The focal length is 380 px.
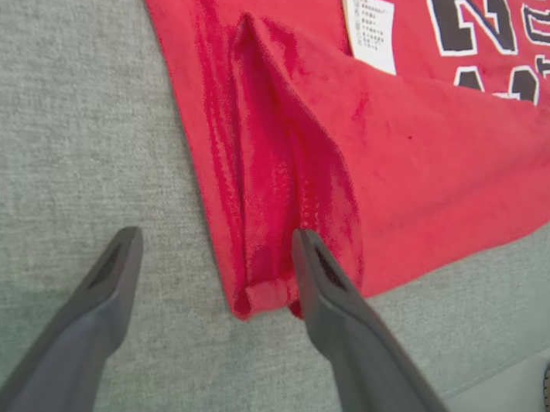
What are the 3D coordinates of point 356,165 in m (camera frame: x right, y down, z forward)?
(0.027, -0.014, 0.134)

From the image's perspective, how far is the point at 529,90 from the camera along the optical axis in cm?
23.3

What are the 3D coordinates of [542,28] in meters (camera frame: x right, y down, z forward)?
(0.168, -0.112, 0.265)

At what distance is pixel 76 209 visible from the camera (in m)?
0.092

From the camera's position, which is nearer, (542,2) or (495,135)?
(495,135)

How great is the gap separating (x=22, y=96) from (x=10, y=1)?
0.026 metres

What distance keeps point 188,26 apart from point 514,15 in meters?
0.215

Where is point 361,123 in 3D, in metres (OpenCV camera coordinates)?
(0.030, -0.029, 0.139)

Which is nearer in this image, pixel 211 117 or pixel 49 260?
pixel 49 260

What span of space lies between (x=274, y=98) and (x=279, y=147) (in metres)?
0.015

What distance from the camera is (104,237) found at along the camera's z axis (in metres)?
0.096

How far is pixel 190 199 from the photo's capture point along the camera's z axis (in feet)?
0.368

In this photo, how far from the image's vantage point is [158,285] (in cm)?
10.5

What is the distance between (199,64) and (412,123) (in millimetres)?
84

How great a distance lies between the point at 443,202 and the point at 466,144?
0.083 feet

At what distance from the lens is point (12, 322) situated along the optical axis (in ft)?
0.267

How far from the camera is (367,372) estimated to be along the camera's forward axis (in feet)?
0.224

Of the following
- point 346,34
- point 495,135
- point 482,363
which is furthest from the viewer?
point 482,363

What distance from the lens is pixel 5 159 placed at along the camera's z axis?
83 millimetres

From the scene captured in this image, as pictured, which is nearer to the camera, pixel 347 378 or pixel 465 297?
pixel 347 378

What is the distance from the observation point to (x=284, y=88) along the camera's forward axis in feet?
0.384

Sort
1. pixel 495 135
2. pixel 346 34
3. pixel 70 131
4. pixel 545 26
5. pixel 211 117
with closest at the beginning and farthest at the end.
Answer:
pixel 70 131, pixel 211 117, pixel 346 34, pixel 495 135, pixel 545 26

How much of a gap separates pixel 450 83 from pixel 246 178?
0.411ft
